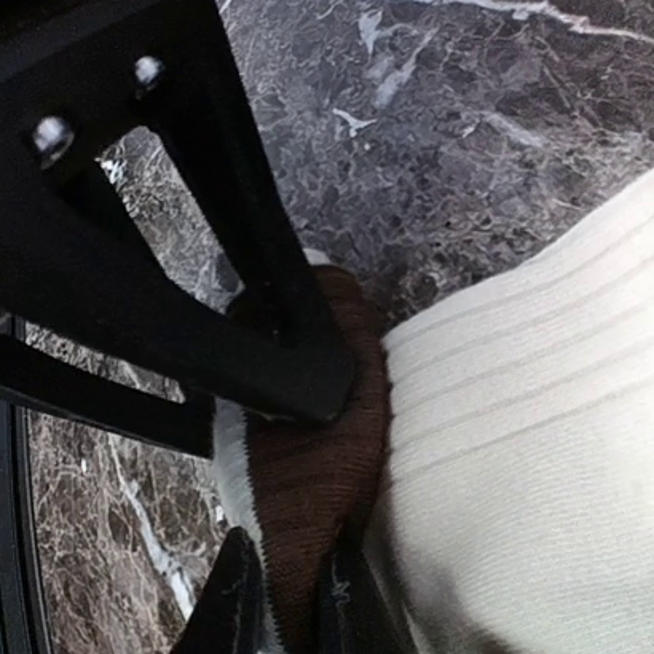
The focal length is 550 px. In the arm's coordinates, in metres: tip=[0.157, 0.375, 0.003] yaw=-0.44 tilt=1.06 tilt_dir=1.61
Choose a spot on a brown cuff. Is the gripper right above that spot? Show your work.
Brown cuff: at (310, 480)
Going straight down, the gripper lands at: (290, 550)
Error right in the picture ≈ 0.012 m
Error up in the picture ≈ 0.012 m
Picture right, in the arm's axes = (cos(yaw), sin(yaw)) = (cos(-0.44), sin(-0.44)) = (0.905, -0.426)
Picture up, in the arm's axes = (-sin(yaw), cos(yaw)) = (0.426, 0.905)
Move = error right × picture right + error up × picture up = 0.012 × (0.905, -0.426) + 0.012 × (0.426, 0.905) = (0.016, 0.006) m
Target = tip + move = (0.157, 0.375) + (0.016, 0.006) = (0.173, 0.381) m
Length of the move = √(0.016² + 0.006²) = 0.017 m
Lined up (within 0.02 m)? 0.017 < 0.02, so yes
